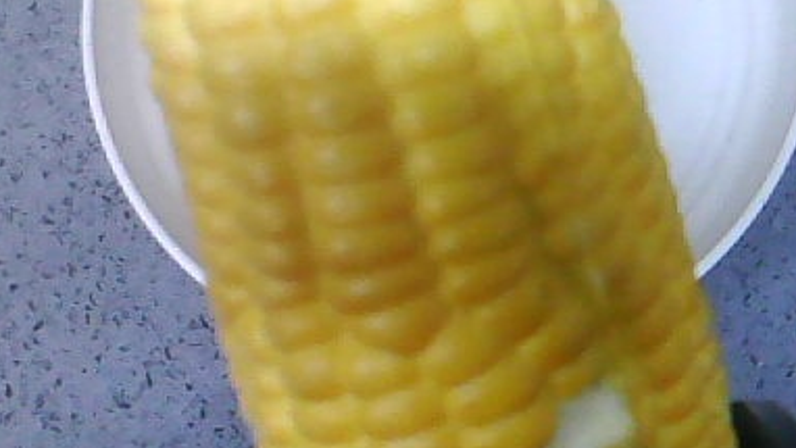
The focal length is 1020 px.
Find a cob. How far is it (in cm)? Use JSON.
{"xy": [461, 313], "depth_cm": 8.1}
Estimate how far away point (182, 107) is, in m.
0.081
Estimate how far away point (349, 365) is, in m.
0.083
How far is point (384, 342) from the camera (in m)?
0.081
